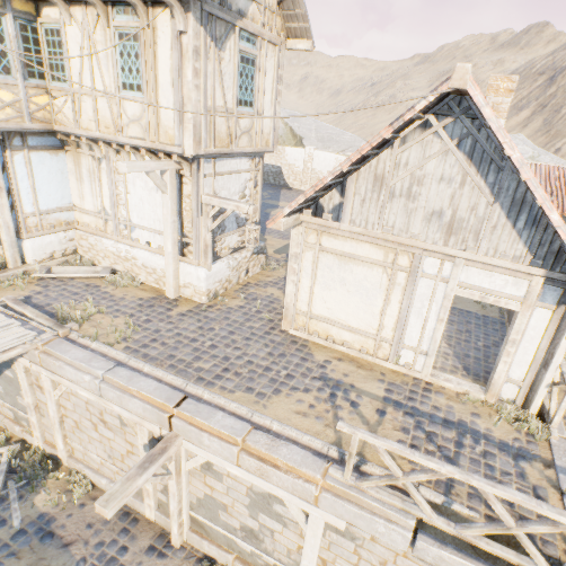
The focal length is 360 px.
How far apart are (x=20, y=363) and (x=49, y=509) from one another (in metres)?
3.21

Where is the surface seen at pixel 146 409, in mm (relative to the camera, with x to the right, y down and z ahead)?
(-2459, 2307, 6860)

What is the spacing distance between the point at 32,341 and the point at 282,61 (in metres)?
9.74

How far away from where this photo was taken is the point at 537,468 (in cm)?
598

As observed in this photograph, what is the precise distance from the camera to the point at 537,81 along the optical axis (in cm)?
5709

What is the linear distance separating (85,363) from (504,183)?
8.56 meters

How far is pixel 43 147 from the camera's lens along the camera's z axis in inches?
420

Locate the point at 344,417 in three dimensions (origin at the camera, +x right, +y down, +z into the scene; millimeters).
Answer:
(1192, 2554, 6811)

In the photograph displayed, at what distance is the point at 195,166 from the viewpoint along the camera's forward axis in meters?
9.15

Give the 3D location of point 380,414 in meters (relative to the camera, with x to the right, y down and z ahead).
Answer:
(1.93, 2.56, 6.94)

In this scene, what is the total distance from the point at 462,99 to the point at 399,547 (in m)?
7.05

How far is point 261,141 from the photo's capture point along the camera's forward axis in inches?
423

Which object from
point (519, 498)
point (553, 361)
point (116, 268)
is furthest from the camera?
point (116, 268)

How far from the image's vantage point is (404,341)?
7.94 metres

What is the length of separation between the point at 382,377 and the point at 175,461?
448 cm

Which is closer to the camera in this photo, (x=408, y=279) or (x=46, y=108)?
(x=408, y=279)

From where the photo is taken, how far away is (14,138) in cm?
1004

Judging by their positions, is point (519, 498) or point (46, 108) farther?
point (46, 108)

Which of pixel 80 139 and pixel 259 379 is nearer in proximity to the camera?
pixel 259 379

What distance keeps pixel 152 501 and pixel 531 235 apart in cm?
910

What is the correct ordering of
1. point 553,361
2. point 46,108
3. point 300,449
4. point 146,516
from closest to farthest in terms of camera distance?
point 300,449, point 553,361, point 146,516, point 46,108

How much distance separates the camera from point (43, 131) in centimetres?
1013

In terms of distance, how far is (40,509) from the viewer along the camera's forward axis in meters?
8.38
